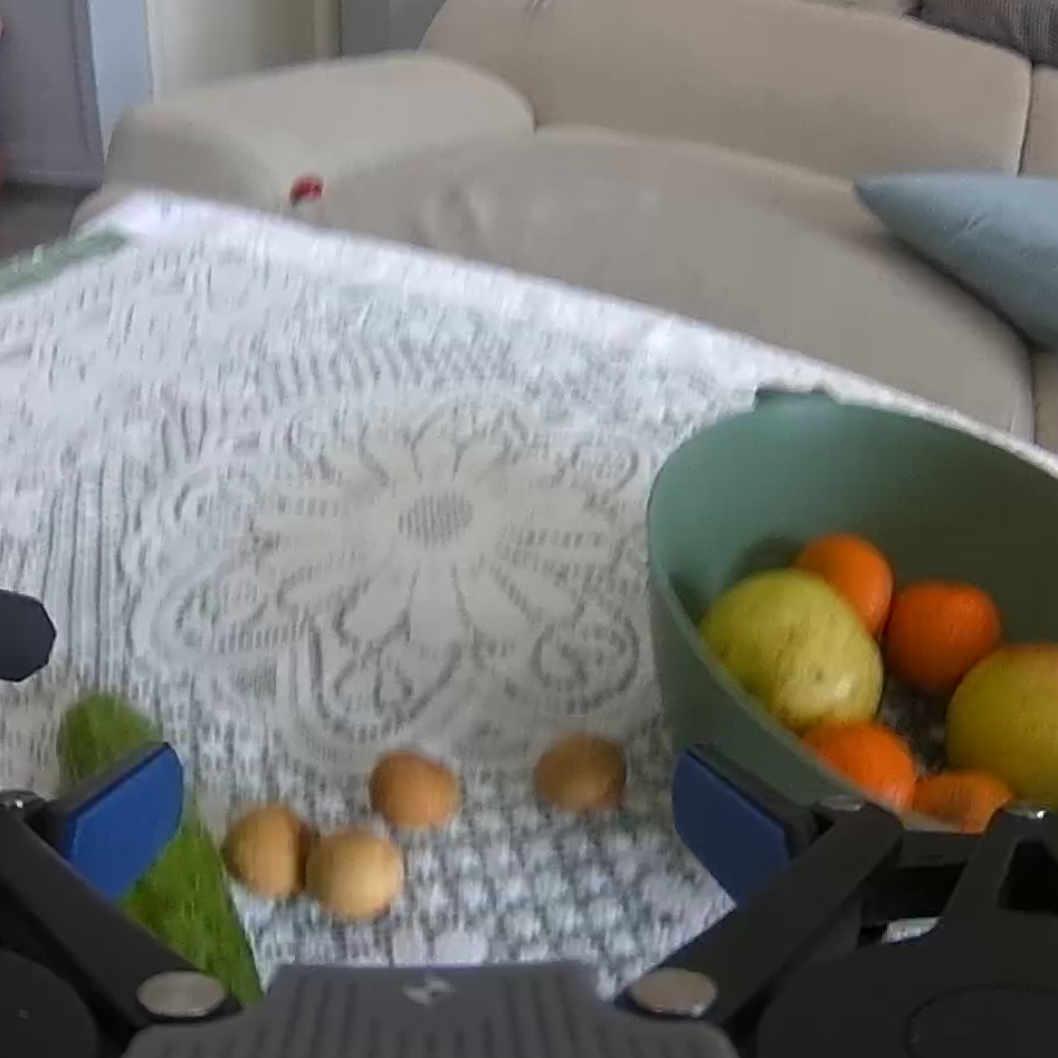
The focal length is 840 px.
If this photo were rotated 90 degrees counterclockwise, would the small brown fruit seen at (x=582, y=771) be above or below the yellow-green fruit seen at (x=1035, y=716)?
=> Below
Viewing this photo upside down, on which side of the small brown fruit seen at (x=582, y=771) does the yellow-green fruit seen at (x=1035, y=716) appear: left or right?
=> Left
